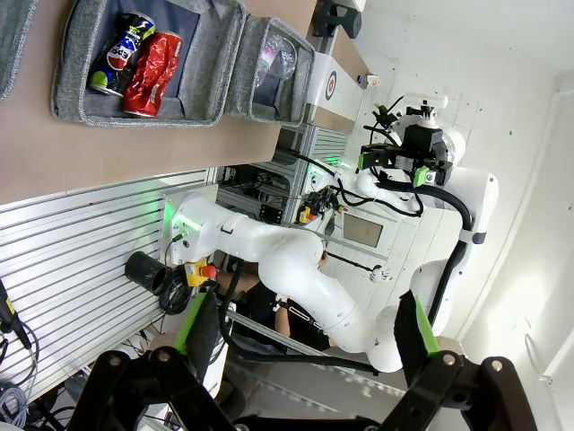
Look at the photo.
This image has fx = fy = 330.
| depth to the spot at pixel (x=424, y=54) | 2.81 metres |
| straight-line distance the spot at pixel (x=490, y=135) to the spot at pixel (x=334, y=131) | 1.77 metres |
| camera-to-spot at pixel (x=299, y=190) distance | 1.90 metres |
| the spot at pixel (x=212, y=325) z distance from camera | 0.13 metres |
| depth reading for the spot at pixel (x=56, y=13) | 0.25 metres |
